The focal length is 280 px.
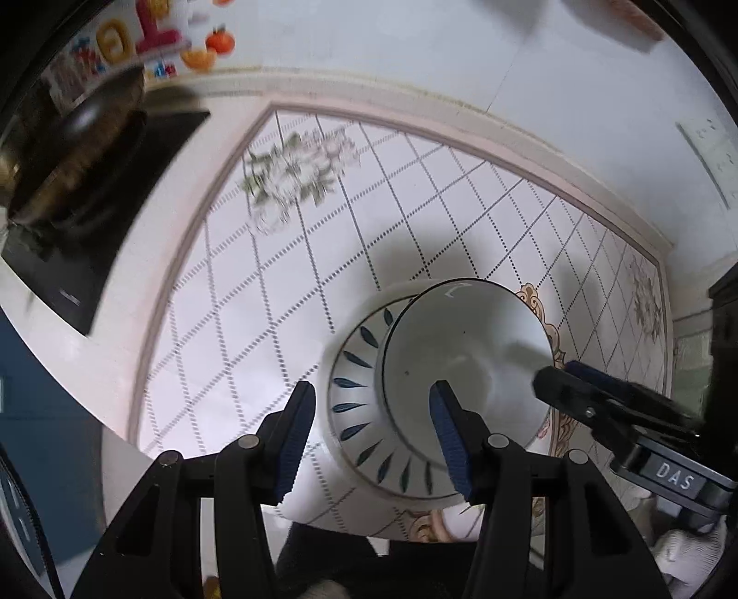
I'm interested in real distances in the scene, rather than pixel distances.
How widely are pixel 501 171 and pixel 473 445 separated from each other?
44.4 centimetres

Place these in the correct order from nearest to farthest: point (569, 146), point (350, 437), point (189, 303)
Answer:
point (350, 437)
point (189, 303)
point (569, 146)

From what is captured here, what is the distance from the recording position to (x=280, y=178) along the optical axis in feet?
1.100

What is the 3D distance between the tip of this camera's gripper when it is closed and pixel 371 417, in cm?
13.1

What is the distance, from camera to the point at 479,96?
322mm

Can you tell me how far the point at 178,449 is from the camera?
9.52 inches

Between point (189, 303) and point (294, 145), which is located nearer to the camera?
point (189, 303)

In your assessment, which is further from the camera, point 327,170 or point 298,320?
point 327,170

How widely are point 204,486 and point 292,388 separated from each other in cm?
22.0

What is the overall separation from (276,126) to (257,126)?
0.108 feet

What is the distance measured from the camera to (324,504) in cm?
25.1

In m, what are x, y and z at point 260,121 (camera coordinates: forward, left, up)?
(0.359, 0.178, 0.303)

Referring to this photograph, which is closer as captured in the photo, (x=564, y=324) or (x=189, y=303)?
(x=189, y=303)

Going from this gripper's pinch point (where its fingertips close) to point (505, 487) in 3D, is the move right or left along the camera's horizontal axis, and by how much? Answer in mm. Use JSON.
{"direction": "right", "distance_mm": 34}

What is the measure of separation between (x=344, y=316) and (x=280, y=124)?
0.326 metres

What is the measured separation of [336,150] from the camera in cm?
35.5

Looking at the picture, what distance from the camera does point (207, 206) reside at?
12.43 inches

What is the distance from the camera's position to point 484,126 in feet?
1.204

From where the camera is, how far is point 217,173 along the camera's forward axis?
1.079 feet

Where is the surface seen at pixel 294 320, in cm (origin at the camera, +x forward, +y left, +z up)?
(29.3, 8.1, -1.1)

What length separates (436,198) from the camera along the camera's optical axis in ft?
1.159

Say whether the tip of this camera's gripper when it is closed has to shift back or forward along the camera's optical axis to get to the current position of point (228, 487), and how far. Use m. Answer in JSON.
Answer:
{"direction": "back", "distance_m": 0.075}

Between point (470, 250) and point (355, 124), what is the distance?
0.262m

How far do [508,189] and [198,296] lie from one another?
456 millimetres

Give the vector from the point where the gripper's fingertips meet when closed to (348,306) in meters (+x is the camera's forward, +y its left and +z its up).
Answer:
(0.173, 0.024, 0.039)

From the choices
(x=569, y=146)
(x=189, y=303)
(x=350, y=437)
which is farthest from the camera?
(x=569, y=146)

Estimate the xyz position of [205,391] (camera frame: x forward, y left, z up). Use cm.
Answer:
(26.3, 17.9, -8.8)
